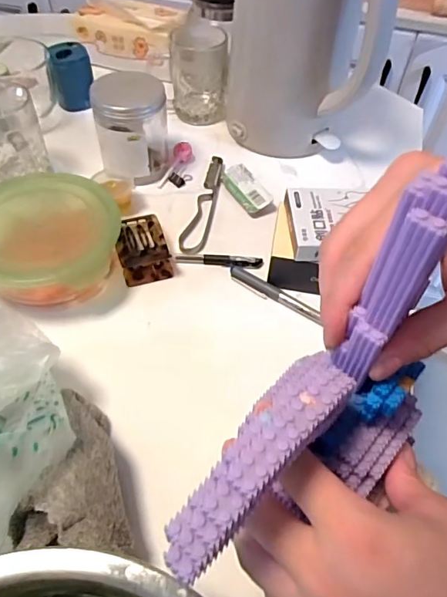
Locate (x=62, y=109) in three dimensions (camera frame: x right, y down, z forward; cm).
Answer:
(-22.6, -26.5, 66.9)

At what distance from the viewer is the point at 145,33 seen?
683 mm

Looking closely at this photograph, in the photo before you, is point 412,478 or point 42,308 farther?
point 42,308

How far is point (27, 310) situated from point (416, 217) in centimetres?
38.4

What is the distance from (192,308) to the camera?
1.530ft

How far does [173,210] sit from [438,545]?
1.471 feet

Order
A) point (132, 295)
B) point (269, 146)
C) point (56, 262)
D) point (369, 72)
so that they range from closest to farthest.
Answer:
point (56, 262), point (132, 295), point (369, 72), point (269, 146)

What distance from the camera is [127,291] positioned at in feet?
1.55

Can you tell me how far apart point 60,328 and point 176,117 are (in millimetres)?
379

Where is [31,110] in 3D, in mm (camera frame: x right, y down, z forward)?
(-210, -205, 522)

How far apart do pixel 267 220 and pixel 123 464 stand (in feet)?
1.06

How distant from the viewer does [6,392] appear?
12.78 inches

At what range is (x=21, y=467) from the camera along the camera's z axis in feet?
1.02

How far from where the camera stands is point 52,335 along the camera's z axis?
1.411 ft

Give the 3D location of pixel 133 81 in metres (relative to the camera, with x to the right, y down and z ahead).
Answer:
(-0.100, -0.241, 0.531)

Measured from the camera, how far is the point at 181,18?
69.6 centimetres

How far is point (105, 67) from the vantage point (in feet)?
2.44

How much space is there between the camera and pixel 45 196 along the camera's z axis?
0.48 m

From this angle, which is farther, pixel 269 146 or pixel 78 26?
pixel 78 26

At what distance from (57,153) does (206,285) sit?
11.60 inches

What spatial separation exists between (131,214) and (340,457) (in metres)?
0.40

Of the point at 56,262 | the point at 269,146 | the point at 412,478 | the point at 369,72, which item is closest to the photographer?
the point at 412,478

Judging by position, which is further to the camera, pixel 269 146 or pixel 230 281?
pixel 269 146
